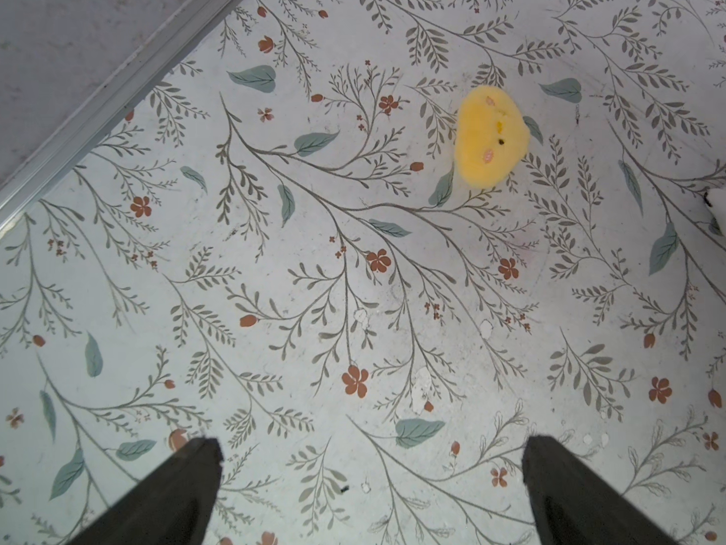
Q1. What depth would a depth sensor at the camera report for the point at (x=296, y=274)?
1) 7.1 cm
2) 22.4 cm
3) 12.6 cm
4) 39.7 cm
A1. 2

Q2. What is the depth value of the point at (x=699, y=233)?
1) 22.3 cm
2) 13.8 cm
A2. 1

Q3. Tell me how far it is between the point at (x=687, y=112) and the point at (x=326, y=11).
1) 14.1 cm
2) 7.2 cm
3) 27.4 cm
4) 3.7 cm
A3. 3

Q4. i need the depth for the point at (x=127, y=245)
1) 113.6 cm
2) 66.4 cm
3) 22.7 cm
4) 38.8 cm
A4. 3

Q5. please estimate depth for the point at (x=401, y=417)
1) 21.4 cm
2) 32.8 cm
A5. 1

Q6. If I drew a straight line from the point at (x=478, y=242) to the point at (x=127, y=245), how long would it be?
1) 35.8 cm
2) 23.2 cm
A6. 2

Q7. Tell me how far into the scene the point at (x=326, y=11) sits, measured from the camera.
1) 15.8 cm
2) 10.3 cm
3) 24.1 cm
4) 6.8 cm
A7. 3

